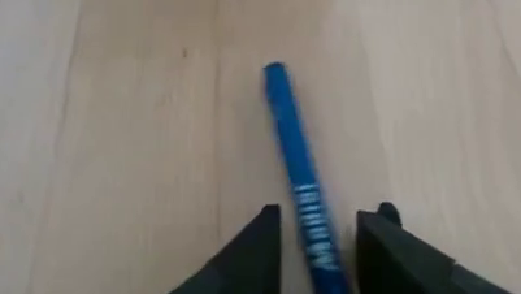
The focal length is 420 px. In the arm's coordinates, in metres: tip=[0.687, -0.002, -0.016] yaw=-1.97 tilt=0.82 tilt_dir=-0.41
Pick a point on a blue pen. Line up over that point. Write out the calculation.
Blue pen: at (308, 219)
Where the gripper would land: (321, 237)
Error right in the picture ≈ -0.005 m
Error up in the picture ≈ -0.004 m
Picture right, in the arm's axes = (cos(yaw), sin(yaw)) = (cos(-1.97), sin(-1.97)) = (-0.389, -0.921)
Picture up, in the arm's axes = (-sin(yaw), cos(yaw)) = (0.921, -0.389)
Move = error right × picture right + error up × picture up = -0.005 × (-0.389, -0.921) + (-0.004) × (0.921, -0.389) = (-0.002, 0.006) m
New position = tip + move = (0.687, -0.002) + (-0.002, 0.006) = (0.685, 0.004) m
Length of the move = √((-0.002)² + 0.006²) = 0.006 m
Lined up before the move (within 0.02 m)? 0.006 < 0.02, so yes
